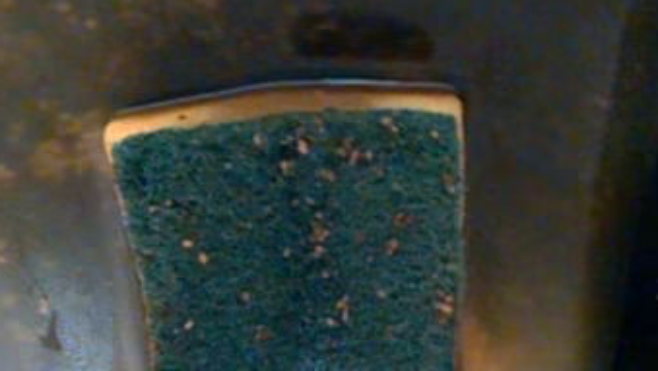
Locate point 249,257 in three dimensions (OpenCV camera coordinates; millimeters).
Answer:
(-11, 10, 86)

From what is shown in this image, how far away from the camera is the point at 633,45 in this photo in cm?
11.1

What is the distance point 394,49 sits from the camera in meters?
0.11

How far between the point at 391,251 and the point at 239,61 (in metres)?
0.04

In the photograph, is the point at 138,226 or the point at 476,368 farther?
the point at 476,368

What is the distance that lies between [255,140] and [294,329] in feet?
0.09

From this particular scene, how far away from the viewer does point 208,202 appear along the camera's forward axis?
8.5 centimetres

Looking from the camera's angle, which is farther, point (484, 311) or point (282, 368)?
point (484, 311)

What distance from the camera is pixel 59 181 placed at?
0.369ft

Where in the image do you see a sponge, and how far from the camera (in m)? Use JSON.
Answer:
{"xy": [290, 309], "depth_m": 0.086}

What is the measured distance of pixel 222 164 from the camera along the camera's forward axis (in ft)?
0.28

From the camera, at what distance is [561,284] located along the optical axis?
0.385 ft

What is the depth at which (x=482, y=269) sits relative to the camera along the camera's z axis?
0.12 meters

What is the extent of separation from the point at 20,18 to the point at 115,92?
0.79 inches

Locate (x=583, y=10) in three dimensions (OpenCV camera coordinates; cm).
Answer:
(4.4, -3.1, 11.0)

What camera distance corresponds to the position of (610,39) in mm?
111

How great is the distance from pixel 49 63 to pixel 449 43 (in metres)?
0.07
